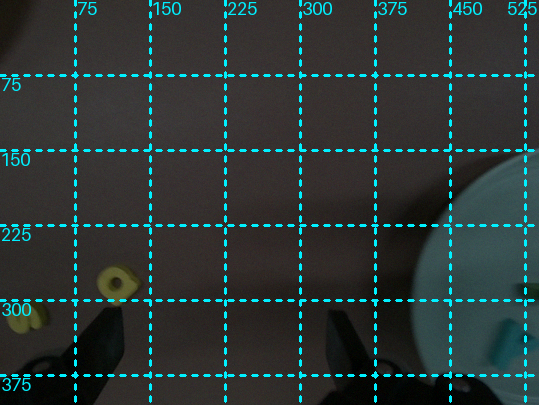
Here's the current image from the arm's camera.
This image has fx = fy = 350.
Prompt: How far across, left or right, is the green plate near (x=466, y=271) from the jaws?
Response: Right: 15.8 centimeters

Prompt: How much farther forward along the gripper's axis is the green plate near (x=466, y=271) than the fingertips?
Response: 7.0 centimeters

